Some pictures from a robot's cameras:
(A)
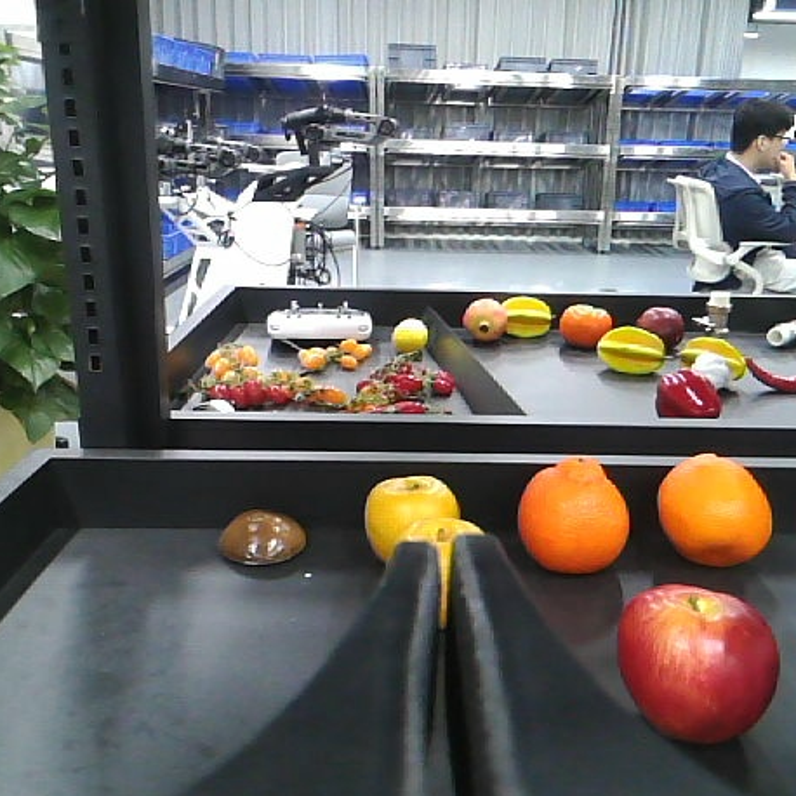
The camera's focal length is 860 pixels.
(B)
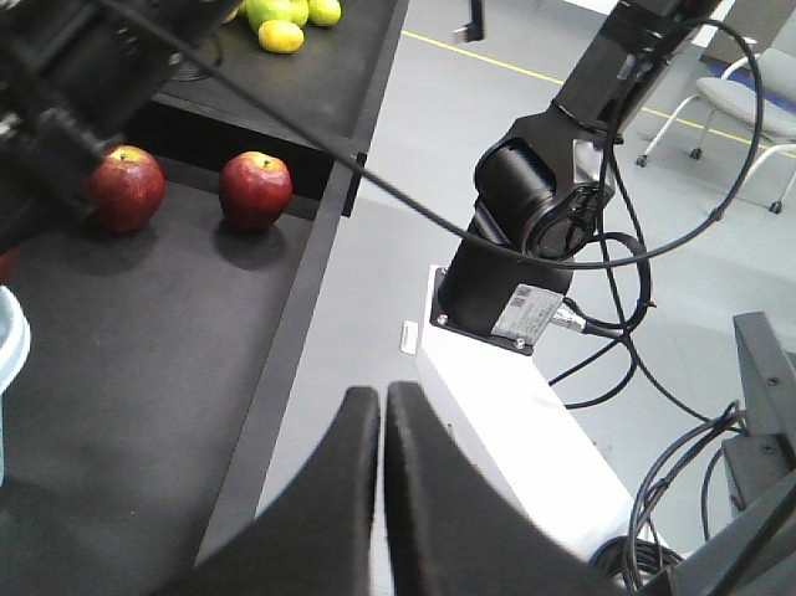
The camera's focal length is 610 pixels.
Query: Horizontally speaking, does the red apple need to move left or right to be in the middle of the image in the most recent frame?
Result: right
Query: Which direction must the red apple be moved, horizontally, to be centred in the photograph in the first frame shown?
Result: left
